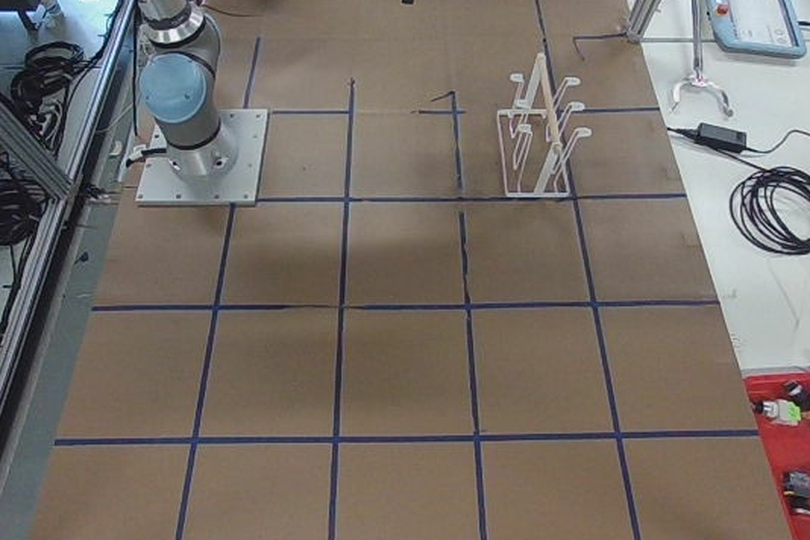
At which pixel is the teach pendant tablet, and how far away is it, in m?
(750, 17), 1.517 m
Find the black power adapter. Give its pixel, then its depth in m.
(713, 132), 1.324 m
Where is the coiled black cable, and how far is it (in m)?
(780, 211), 1.215 m
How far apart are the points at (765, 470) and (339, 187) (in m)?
0.916
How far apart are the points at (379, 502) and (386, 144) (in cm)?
72.1
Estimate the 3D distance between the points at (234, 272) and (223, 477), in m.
0.371
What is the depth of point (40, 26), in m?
2.391
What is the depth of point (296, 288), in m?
1.082
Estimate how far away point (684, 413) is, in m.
0.956
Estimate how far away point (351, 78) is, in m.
1.350
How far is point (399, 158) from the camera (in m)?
1.233
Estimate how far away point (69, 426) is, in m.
0.955
